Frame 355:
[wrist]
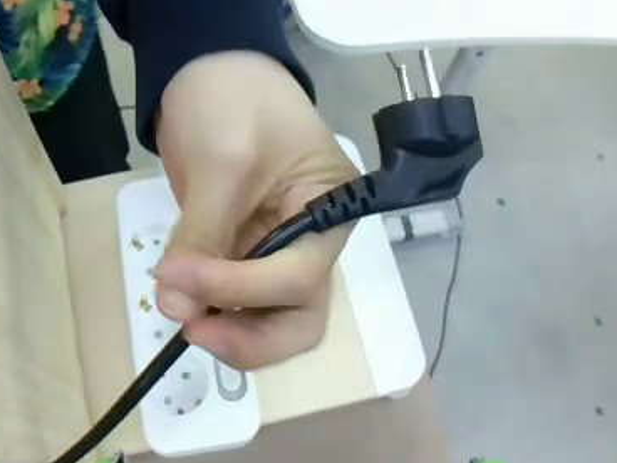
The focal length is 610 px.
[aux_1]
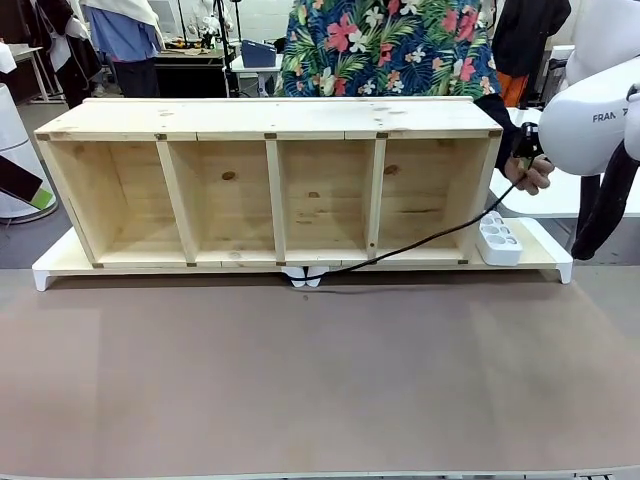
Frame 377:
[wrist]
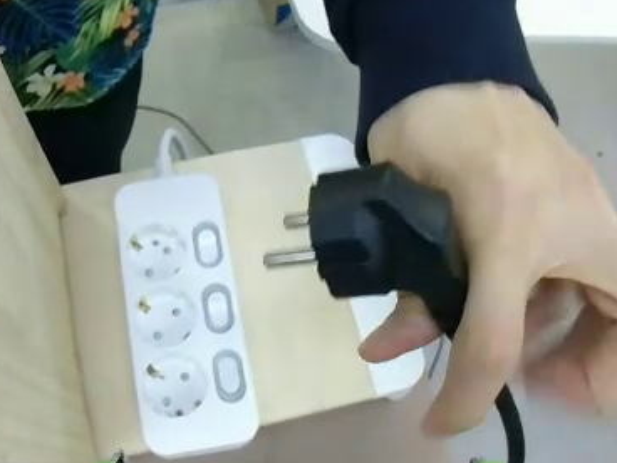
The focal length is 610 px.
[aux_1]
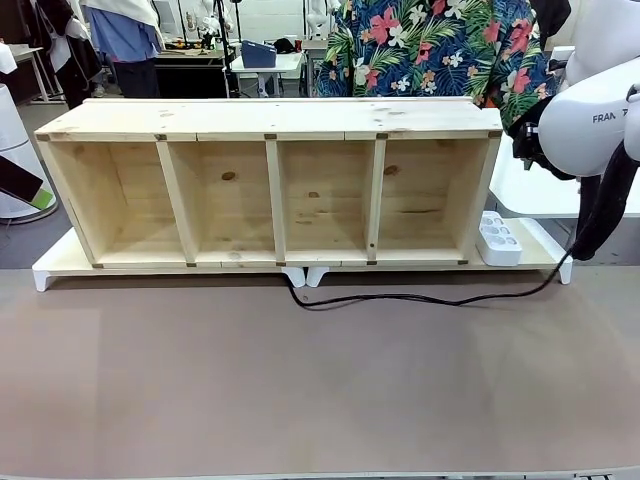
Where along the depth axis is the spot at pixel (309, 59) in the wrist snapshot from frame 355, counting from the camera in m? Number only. 1.72
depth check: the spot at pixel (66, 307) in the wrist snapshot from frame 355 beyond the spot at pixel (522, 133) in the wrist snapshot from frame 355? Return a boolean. False
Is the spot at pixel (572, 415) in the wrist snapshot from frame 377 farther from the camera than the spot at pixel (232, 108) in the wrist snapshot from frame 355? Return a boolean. True
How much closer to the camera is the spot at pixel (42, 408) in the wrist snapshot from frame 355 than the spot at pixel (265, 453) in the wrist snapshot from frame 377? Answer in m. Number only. 0.17
